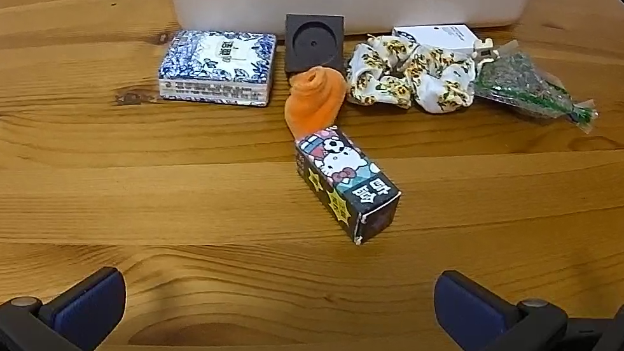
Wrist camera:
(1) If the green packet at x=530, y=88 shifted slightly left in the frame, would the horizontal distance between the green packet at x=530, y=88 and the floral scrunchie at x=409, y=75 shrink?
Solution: Yes.
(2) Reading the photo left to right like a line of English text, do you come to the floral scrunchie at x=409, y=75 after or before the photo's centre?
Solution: After.
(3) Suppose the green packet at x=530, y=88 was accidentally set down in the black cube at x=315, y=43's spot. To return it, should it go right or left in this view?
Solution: Right.
